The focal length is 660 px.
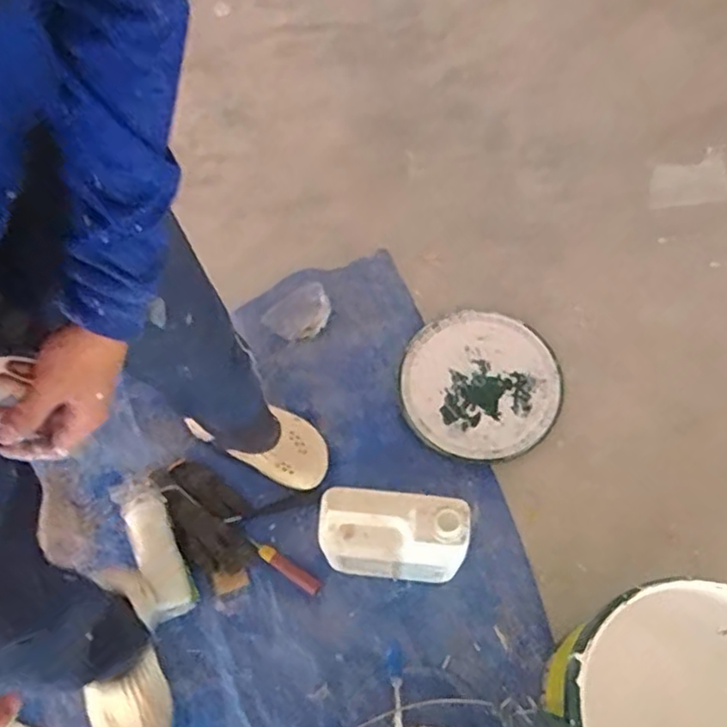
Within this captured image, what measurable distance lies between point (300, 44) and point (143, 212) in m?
1.248

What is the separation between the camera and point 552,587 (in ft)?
3.370

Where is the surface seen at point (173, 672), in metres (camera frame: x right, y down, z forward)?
(-0.301, 0.494, 1.007)

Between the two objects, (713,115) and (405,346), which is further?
(713,115)

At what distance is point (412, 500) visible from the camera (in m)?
0.893

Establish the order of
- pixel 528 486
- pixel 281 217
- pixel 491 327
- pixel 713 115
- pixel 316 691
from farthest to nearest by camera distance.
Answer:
pixel 713 115 → pixel 281 217 → pixel 491 327 → pixel 528 486 → pixel 316 691

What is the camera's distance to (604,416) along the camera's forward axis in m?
1.184

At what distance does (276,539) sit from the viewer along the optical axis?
1.098 meters

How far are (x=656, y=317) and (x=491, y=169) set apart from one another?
0.455m

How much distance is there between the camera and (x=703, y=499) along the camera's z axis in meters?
1.107

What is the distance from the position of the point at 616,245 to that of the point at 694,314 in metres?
0.201

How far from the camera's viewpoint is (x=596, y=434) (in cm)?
116.9

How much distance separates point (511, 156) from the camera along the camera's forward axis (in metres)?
1.439

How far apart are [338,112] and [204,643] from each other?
1088 millimetres

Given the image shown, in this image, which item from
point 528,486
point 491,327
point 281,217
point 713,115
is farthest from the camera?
point 713,115

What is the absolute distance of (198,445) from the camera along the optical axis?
3.843 ft

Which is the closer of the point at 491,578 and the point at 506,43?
the point at 491,578

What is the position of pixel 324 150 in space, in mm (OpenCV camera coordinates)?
(-70, -414, 1461)

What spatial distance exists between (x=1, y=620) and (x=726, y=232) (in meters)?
1.349

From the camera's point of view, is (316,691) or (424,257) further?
(424,257)

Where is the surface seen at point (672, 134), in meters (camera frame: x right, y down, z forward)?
(0.672, -0.478, 1.482)

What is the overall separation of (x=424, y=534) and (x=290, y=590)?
32.4 cm

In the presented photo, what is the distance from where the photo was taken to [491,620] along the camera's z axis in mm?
1011
